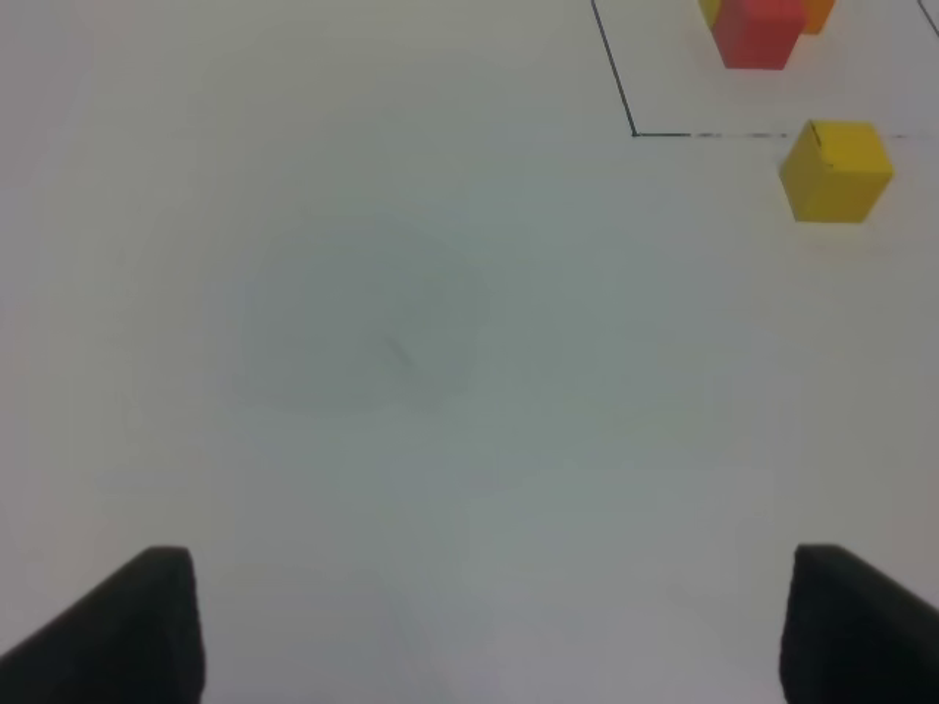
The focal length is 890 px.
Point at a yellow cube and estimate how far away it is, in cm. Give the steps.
Pixel: (837, 172)
Edge pixels: (782, 170), (892, 174)
Apparent size = √((892 − 782)² + (174 − 170)²) = 110 px
Actual size ≈ 5.9 cm
Depth = focal length × actual size / apparent size = 890 × 5.9 / 110 = 47.7 cm
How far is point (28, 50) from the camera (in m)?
0.507
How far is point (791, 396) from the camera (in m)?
0.429
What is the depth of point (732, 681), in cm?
34.9
